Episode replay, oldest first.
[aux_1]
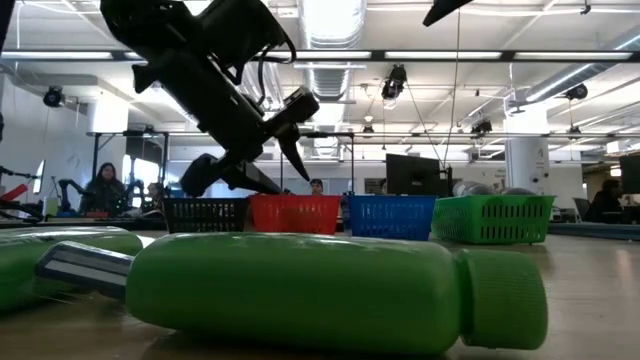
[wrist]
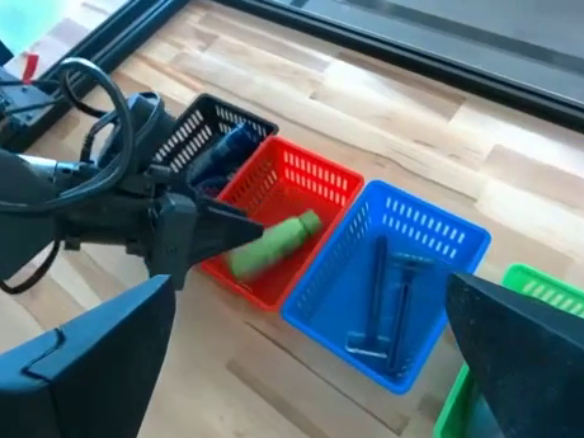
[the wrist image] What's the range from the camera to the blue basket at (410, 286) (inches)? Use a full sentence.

The estimated depth of the blue basket at (410, 286) from the camera is 15.0 inches.

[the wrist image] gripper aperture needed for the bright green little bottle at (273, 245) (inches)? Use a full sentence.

The bright green little bottle at (273, 245) is approximately 1.3 inches in width.

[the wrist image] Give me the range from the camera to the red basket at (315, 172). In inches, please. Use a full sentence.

From where the picture was taken, the red basket at (315, 172) is about 16.4 inches away.

